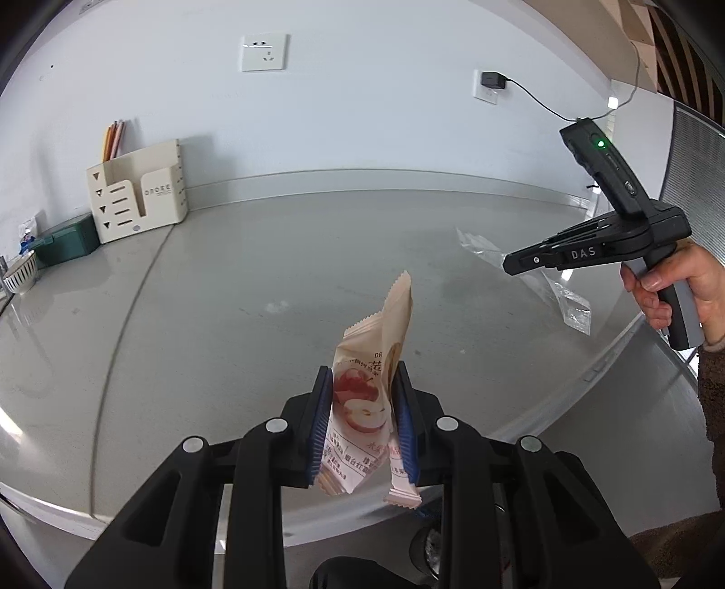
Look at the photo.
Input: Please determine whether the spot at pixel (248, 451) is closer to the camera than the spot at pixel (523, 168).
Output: Yes.
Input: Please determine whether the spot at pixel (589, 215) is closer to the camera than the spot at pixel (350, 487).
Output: No.
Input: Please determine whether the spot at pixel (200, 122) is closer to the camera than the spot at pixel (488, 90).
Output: Yes.
